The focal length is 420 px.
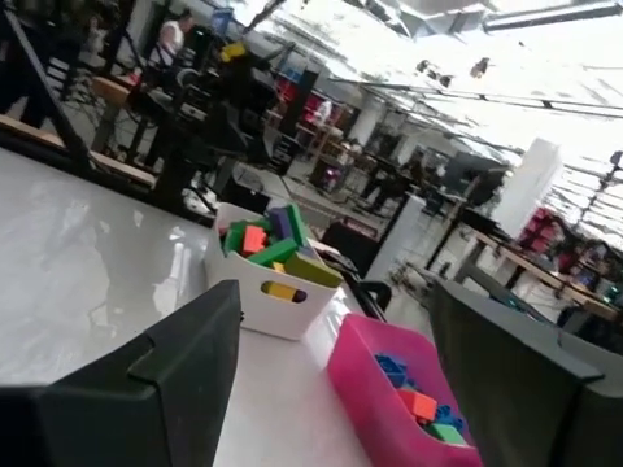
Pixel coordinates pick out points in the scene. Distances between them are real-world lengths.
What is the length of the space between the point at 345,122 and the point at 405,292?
6.857 feet

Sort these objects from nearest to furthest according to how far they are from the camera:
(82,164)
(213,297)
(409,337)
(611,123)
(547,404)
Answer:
(547,404)
(213,297)
(409,337)
(82,164)
(611,123)

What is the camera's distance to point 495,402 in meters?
0.08

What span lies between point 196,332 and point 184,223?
25.64 inches

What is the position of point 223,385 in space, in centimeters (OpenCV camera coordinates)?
(-1.9, 3.2, 8.9)

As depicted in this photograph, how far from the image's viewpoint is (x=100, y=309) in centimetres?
38.6

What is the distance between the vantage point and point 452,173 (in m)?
4.28

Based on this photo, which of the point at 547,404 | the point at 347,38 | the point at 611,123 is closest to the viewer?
the point at 547,404

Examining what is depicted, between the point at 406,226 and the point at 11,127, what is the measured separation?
275.7 cm

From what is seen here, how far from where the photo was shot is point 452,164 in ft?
14.13

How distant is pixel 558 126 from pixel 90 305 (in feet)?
16.55

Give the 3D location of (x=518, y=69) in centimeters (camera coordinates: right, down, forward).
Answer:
(218.4, -173.7, 454.5)

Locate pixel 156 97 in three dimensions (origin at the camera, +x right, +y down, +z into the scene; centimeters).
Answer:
(-30.2, -26.4, 80.3)

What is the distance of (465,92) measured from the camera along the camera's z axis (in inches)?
187.38

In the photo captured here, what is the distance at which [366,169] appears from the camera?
4997mm

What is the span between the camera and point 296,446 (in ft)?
1.15

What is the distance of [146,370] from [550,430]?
0.06 m

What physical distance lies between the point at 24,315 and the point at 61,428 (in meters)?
0.37

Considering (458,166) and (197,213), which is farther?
(458,166)

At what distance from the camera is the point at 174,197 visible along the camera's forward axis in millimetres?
705

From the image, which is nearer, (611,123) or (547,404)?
(547,404)

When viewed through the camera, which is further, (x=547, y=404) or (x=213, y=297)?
(x=213, y=297)

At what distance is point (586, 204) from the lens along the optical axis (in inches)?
156.51
